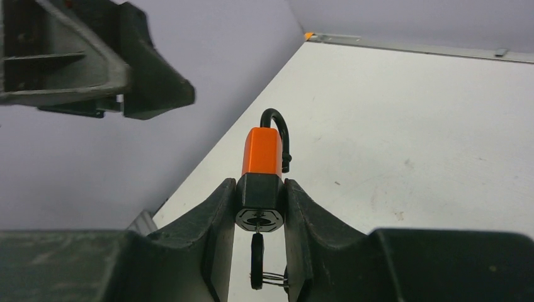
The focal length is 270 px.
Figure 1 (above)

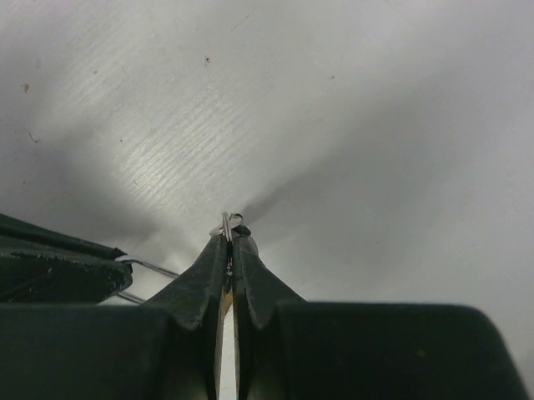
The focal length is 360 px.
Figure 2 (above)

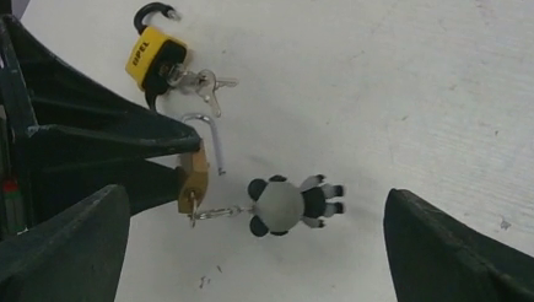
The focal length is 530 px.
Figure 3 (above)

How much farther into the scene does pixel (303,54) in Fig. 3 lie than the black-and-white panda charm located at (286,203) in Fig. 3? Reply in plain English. The difference in camera distance, pixel (303,54) in Fig. 3 minus the black-and-white panda charm located at (286,203) in Fig. 3, is 101 millimetres.
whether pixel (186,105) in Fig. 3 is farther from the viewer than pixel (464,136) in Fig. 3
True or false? True.
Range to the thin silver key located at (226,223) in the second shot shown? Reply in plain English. The estimated depth of the thin silver key located at (226,223) in the second shot shown from the camera is 210 millimetres.
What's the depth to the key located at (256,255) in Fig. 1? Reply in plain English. Looking through the camera, the key located at (256,255) in Fig. 1 is about 122 millimetres away.
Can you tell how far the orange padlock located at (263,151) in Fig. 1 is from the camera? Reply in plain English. The orange padlock located at (263,151) in Fig. 1 sits 128 millimetres from the camera.
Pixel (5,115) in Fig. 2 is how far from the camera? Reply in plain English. Pixel (5,115) in Fig. 2 sits 198 millimetres from the camera.
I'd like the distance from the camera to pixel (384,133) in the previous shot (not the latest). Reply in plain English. Looking through the camera, pixel (384,133) in the previous shot (not the latest) is about 203 millimetres away.
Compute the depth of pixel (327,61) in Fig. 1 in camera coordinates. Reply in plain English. From where the picture was taken, pixel (327,61) in Fig. 1 is about 753 millimetres away.
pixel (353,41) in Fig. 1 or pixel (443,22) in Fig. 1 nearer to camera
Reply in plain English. The nearer to the camera, of pixel (353,41) in Fig. 1 and pixel (443,22) in Fig. 1, is pixel (443,22) in Fig. 1.
